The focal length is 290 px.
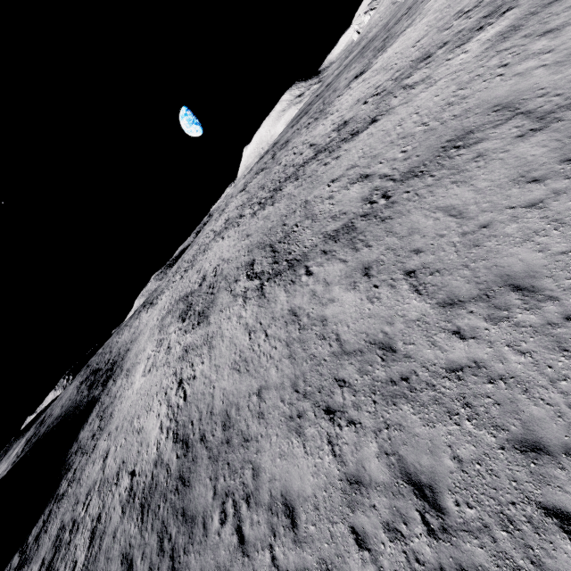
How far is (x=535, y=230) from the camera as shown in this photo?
27.3 ft

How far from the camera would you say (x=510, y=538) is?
5281 mm

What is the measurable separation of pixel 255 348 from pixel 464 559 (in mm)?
11319

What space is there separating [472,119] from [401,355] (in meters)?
12.1

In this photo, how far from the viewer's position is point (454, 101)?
15.5 metres

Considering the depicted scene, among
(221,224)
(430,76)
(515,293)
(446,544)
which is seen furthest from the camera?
(221,224)

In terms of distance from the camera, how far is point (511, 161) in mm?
10414

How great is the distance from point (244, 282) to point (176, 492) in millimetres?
14064

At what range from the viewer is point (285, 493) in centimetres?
900

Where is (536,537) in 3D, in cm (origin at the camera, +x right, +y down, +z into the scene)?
(447, 449, 508)

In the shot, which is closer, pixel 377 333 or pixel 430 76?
pixel 377 333

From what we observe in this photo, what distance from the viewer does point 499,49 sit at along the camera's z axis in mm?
15031

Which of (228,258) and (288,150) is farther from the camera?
(288,150)

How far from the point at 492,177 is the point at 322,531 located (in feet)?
42.1

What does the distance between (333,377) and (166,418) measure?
1318 centimetres

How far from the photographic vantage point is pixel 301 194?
26.0 metres

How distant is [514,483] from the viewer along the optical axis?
5.66 meters

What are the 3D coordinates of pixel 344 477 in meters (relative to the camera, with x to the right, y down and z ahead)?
(1.66, 5.39, 8.01)

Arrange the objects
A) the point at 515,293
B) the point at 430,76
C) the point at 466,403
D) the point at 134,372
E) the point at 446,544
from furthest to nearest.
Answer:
the point at 134,372
the point at 430,76
the point at 515,293
the point at 466,403
the point at 446,544

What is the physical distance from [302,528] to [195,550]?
16.2 ft

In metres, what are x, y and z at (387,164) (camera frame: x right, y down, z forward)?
(6.06, -7.17, 16.94)

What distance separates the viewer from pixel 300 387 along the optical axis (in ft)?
37.1

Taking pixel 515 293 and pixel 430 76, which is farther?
pixel 430 76
